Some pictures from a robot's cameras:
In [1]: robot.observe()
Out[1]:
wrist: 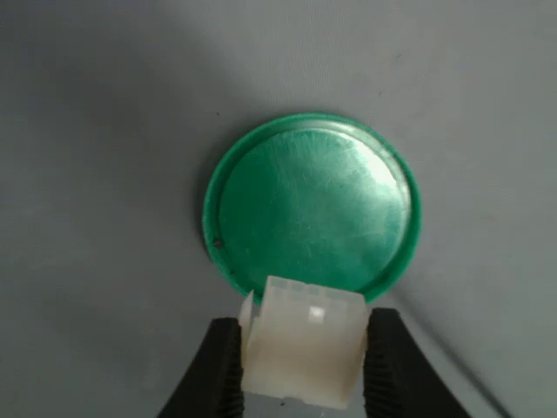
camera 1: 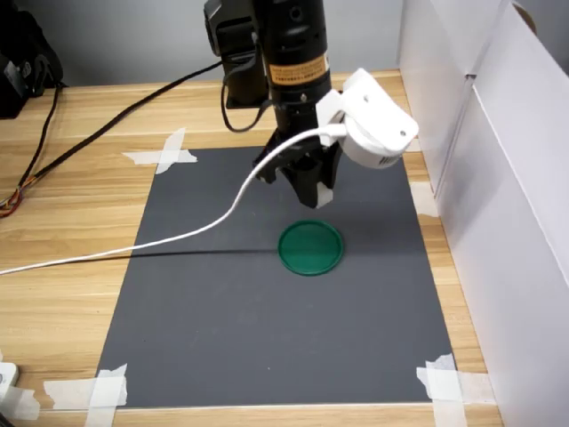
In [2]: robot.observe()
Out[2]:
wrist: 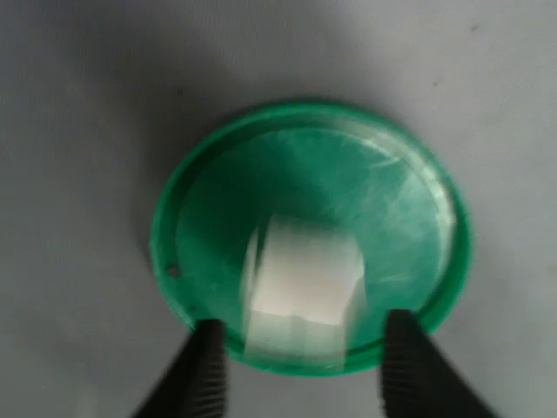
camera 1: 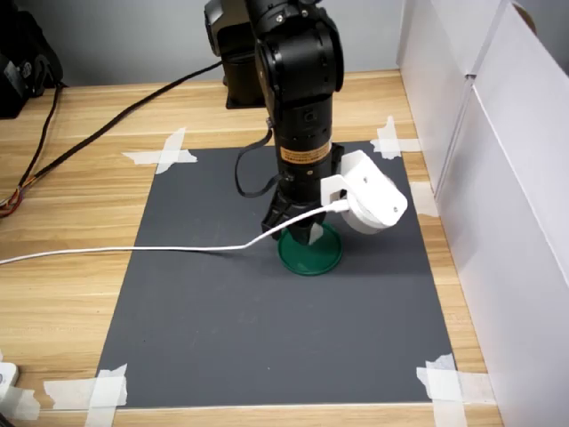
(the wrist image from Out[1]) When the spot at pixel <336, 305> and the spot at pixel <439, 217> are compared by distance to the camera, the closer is the spot at pixel <336, 305>.
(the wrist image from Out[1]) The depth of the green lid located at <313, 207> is 214 mm.
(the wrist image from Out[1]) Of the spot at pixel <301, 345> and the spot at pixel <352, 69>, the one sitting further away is the spot at pixel <352, 69>.
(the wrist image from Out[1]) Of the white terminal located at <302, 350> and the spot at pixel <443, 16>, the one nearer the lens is the white terminal located at <302, 350>.
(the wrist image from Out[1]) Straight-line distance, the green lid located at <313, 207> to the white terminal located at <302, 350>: 102 mm.
